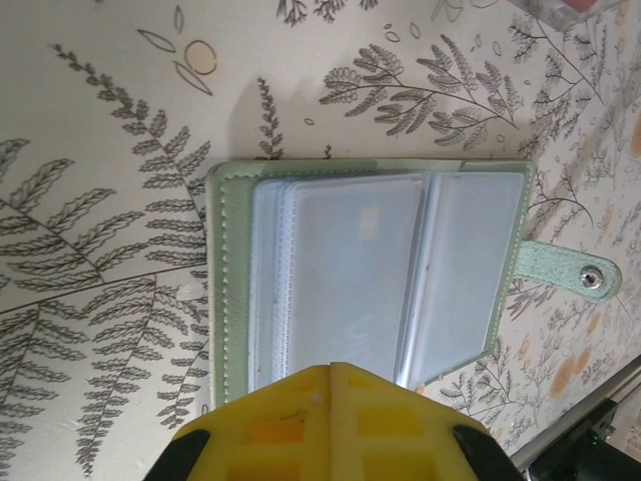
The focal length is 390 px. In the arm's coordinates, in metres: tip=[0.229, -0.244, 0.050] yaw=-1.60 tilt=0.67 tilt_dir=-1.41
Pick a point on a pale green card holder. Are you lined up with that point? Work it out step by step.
Pale green card holder: pixel (591, 276)
Going straight down, the gripper lands at: (275, 337)
Offset right in the image ≈ 0.160 m
Offset up in the image ≈ -0.017 m, after correcting for the viewing angle (in raw pixels, the point is above the landing spot)
Image right, in the arm's axes = (cos(yaw), sin(yaw)) = (cos(-1.60), sin(-1.60)) = (-0.029, -1.000)
Image up, in the arm's axes = (-sin(yaw), cos(yaw)) = (1.000, -0.029)
Move = offset right × image right + offset up × image up = 0.160 × (-0.029, -1.000) + (-0.017) × (1.000, -0.029) = (-0.022, -0.160) m
Target = tip + move = (0.229, -0.244) + (-0.022, -0.160) = (0.207, -0.404) m
Length of the move = √((-0.022)² + (-0.160)²) = 0.162 m
Lined up (within 0.02 m)? 0.162 ≥ 0.02, so no
